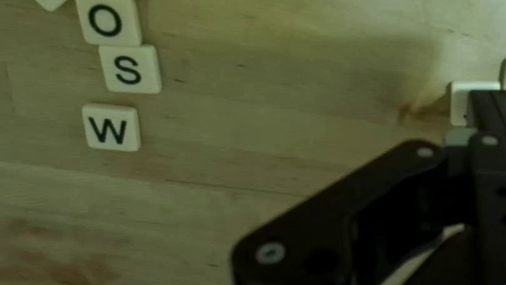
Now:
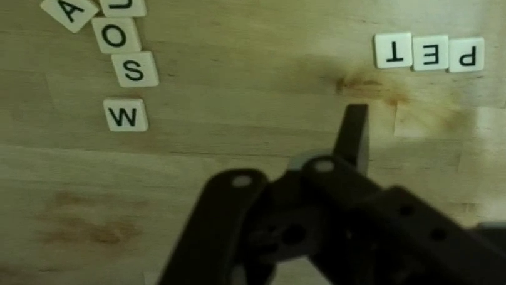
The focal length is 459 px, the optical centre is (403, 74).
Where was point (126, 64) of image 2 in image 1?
[118, 60]
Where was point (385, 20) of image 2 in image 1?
[479, 32]
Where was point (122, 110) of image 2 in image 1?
[107, 122]
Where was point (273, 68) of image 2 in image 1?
[318, 83]
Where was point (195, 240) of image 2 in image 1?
on the gripper
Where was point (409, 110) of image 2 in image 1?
hidden
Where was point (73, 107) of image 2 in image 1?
[41, 112]
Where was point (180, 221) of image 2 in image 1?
[170, 267]
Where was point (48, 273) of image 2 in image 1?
out of view
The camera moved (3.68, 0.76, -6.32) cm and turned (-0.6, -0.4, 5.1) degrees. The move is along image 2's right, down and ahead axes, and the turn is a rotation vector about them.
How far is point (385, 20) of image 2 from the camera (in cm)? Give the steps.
Same point in image 1: (479, 32)
Lens distortion: small
Corrected for the turn = (479, 32) rotated by (0.6, 0.4, -5.1) degrees = (478, 20)
Parallax in x = 478 - 385 = 93 px
Pixels from centre = 478 - 403 = 75 px
Depth = (focal length * move right - pixels from centre * move ahead) / parallax = (459 * 3.68 - 75 * (-6.32)) / 93 = (1689.12 - (-474)) / 93 = 2163.12 / 93 = 23.3 cm
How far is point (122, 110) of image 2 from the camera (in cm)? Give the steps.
Same point in image 1: (107, 122)
Lens distortion: small
Corrected for the turn = (107, 122) rotated by (0.6, 0.4, -5.1) degrees = (117, 143)
Parallax in y = 143 - 110 = 33 px
Pixels from centre = 143 - 74 = 69 px
Depth = (focal length * move down - pixels from centre * move ahead) / parallax = (459 * 0.76 - 69 * (-6.32)) / 33 = (348.84 - (-436.08)) / 33 = 784.92 / 33 = 23.8 cm
